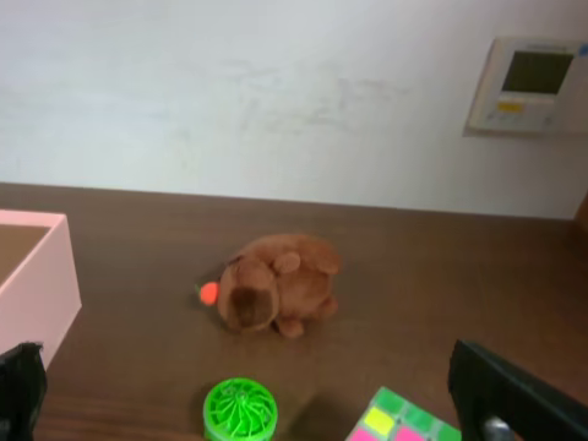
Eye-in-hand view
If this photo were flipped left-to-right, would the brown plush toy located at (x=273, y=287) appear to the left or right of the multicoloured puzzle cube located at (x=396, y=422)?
Right

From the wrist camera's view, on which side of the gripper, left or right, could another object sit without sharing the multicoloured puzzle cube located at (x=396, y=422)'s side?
Left

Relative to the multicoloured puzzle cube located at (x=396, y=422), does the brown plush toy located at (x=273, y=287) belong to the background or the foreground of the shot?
The background

